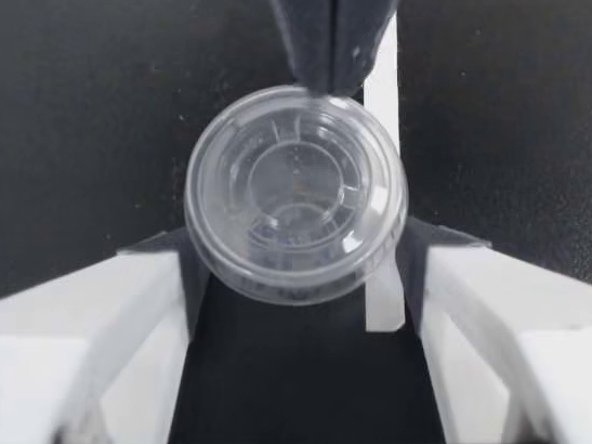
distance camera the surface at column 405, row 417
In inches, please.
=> 5.9 in, roughly.
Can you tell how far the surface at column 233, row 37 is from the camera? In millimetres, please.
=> Estimated at 188 mm.
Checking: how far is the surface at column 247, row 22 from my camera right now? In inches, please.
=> Maybe 7.4 in.
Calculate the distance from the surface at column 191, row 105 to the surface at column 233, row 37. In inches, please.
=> That's roughly 0.9 in.
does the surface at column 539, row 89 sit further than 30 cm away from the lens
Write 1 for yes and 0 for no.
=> 0
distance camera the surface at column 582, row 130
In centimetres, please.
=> I'd say 17.3 cm.
